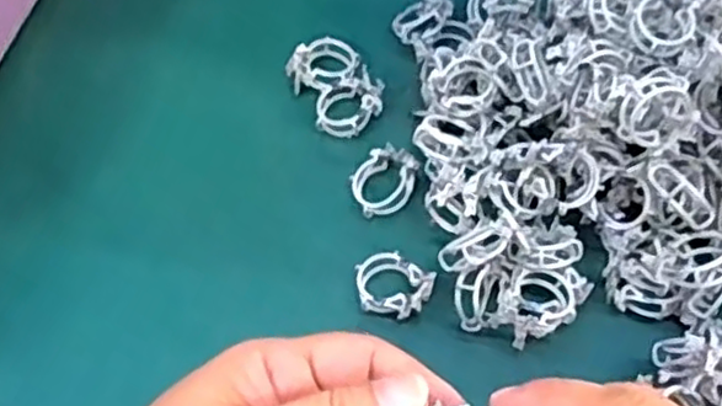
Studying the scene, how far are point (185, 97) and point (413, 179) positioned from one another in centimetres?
12.4

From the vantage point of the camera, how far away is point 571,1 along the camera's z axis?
35.1cm

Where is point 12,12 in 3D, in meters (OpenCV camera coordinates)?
(-0.168, -0.090, 0.416)

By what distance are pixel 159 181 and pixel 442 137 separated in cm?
13.4

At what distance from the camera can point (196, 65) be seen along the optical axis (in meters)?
0.417

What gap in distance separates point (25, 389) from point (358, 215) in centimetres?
15.3

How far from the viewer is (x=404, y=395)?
0.224m

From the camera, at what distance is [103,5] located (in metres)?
0.441

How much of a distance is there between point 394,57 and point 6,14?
0.186m

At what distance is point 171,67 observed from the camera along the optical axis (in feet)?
1.369

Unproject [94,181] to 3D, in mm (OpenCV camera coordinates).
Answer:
(-120, -8, 377)

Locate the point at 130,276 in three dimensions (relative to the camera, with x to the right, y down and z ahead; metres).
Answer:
(-0.098, 0.032, 0.351)

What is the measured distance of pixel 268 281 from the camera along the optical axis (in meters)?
0.347

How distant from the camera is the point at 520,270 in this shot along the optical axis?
31.5 cm

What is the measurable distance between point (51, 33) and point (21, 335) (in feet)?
0.549

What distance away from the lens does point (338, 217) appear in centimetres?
35.9

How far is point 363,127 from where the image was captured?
380mm
